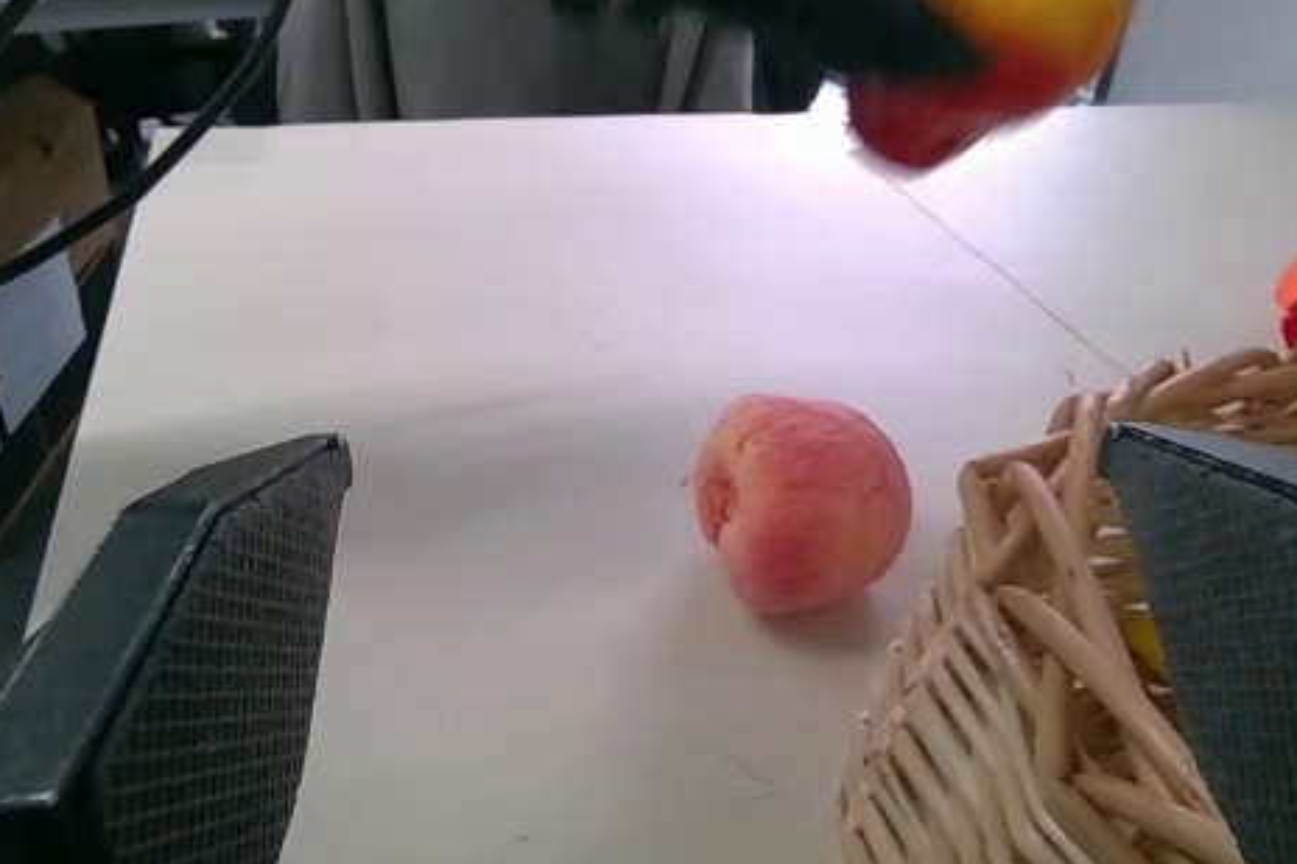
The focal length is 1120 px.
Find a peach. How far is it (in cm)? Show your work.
Position in the image: (806, 499)
Opposite edges: (694, 506), (912, 506)
Size in pixels = 912 - 694 = 218 px
Actual size ~ 5.9 cm
Depth = focal length * actual size / size in pixels = 1120 * 5.9 / 218 = 30.3 cm
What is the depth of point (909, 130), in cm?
21.9
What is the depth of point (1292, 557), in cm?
7.4
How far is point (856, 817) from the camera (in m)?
0.196
